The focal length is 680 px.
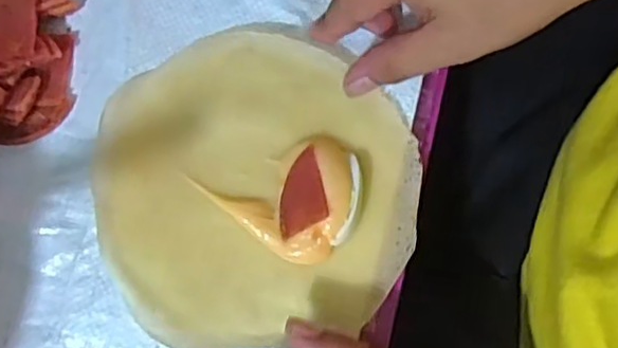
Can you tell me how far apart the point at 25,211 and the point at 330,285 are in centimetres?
16.8

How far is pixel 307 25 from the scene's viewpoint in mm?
378

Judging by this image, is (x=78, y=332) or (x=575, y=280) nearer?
(x=575, y=280)

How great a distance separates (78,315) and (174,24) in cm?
16.5

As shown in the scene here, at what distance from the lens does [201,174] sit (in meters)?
0.367

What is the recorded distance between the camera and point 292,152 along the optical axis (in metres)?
0.369

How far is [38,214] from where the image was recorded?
36.9cm

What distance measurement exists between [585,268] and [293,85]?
0.174 metres

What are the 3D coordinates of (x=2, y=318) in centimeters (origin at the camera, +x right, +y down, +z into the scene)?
(-16.0, 7.5, 36.3)

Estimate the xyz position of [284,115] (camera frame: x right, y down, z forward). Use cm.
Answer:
(-1.4, -3.2, 37.2)

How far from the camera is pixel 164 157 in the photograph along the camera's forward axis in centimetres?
36.5

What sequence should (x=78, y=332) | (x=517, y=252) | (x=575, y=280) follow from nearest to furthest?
1. (x=575, y=280)
2. (x=78, y=332)
3. (x=517, y=252)

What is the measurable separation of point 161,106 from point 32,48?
0.075 metres

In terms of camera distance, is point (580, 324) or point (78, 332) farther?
point (78, 332)

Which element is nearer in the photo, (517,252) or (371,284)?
(371,284)

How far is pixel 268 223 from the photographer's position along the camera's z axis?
1.187 ft

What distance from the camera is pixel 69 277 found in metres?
0.364

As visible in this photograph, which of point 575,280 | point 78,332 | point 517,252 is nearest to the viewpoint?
point 575,280

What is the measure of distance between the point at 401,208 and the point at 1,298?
21.6 centimetres

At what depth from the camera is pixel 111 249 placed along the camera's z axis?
0.360 m

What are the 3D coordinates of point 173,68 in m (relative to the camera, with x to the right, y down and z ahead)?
(-0.075, -0.059, 0.374)

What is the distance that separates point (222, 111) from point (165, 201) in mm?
57

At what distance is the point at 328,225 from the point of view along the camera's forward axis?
35.0cm
